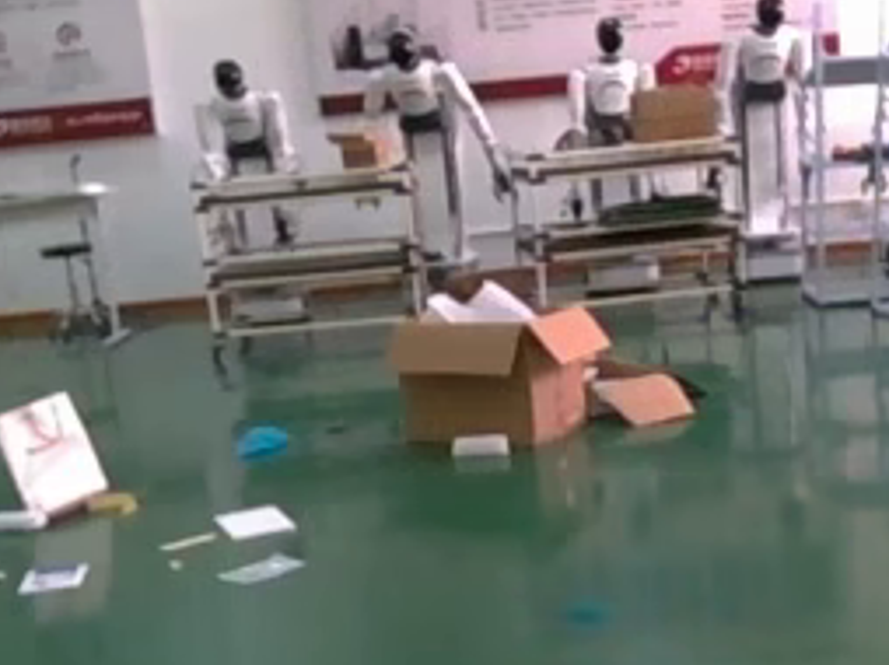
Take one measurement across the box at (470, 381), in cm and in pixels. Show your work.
Physical size ≈ 60.8 cm
Endpoints: (405, 385), (583, 376)
Size in pixels = √((583 - 405)² + (385 - 376)²) = 178 px
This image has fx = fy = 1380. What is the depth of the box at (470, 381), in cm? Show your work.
Distance from the camera = focal length · physical size / size in pixels = 1380 · 60.8 / 178 = 471.4 cm
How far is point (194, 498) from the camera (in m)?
4.469
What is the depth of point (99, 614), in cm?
352.8
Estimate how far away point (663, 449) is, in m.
4.684
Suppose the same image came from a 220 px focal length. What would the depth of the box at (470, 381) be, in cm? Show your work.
Distance from the camera = focal length · physical size / size in pixels = 220 · 60.8 / 178 = 75.1 cm
